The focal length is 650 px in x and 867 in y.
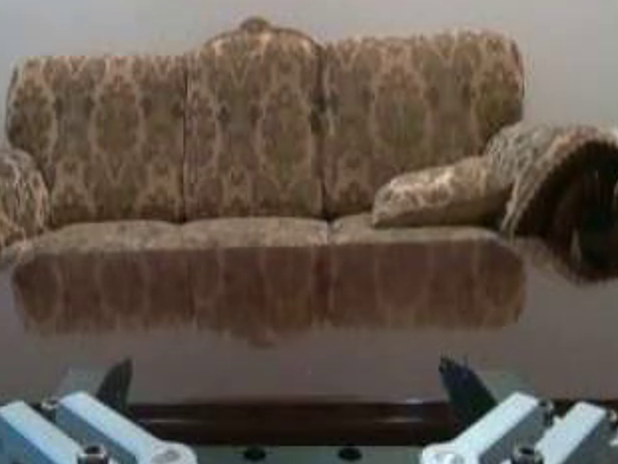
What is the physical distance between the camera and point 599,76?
274.0 cm

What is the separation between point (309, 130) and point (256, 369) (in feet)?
5.60

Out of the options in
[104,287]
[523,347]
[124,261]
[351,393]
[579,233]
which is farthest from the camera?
[579,233]

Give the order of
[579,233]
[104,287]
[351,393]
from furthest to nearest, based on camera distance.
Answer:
[579,233] > [104,287] > [351,393]

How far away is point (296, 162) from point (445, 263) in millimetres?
1212

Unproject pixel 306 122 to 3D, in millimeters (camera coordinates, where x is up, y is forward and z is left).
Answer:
(316, 2460, 16)

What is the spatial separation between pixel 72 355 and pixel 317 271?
528 mm

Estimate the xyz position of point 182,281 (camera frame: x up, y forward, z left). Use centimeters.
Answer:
(-6.8, 119.9, 23.7)

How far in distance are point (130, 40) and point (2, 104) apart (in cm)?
62.7

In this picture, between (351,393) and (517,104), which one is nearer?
(351,393)

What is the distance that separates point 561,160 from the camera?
182.4cm

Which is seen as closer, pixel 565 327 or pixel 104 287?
pixel 565 327

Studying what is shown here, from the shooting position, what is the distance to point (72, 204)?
2.44 m

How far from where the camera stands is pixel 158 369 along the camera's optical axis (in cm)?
81.1

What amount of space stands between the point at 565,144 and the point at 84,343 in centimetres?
141.1

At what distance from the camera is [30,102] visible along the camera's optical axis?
97.34 inches

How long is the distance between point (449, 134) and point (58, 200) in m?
1.49

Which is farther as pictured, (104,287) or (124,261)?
(124,261)

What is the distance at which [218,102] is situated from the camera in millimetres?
2471

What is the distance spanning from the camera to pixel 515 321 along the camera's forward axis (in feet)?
3.13

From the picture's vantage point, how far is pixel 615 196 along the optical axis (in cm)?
174.7

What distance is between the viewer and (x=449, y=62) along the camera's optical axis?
7.974 ft

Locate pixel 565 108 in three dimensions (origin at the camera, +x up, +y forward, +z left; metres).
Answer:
(0.389, 2.755, -1.052)
